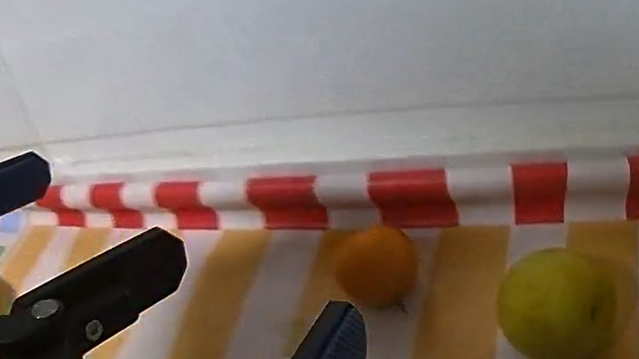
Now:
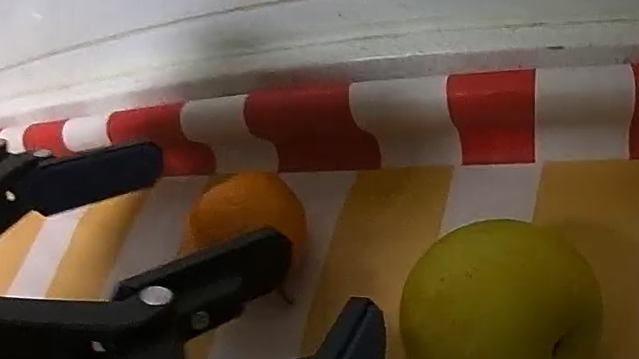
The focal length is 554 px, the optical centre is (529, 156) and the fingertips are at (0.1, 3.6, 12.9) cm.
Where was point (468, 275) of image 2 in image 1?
[541, 273]
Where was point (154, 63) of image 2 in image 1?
[280, 145]
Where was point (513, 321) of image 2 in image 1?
[569, 296]
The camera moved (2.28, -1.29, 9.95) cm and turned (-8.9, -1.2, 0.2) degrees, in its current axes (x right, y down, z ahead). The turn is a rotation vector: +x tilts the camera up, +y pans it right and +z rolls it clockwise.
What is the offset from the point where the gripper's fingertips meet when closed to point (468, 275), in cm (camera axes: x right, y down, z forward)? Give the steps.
In image 1: (541, 273)
Lens distortion: small
Without the rotation = (541, 273) rotated by (8.9, 1.2, -0.2) degrees = (553, 185)
Parallax in y = 185 - 275 = -90 px
Pixels from centre = 185 - 156 = 29 px
Depth = (focal length * move down - pixels from centre * move ahead) / parallax = (554 * (-1.29) - 29 * 9.95) / (-90) = (-714.66 - 288.55) / (-90) = -1003.21 / (-90) = 11.1 cm
Right of the camera = (x - centre x) * depth / focal length = (468 - 529) * 11.1 / 554 = -1.2 cm
Down from the camera = (y - centre y) * depth / focal length = (275 - 156) * 11.1 / 554 = 2.4 cm
From the fingertips = (right, down, depth) - fingertips = (-1.2, 2.4, 11.1) - (0.1, 3.6, 12.9) = (-1.3, -1.2, -1.8) cm
Would the fingertips close on that exact spot? maybe
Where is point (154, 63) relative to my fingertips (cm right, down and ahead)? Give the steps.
In image 1: (280, 145)
Lens distortion: too large to triangulate
Depth by eye ~ 19.3 cm
Right of the camera ~ -15.8 cm
Down from the camera ~ -4.0 cm
From the fingertips = (right, down, depth) - fingertips = (-15.8, -4.0, 19.3) - (0.1, 3.6, 12.9) = (-15.9, -7.6, 6.4) cm
Would the fingertips close on that exact spot? no
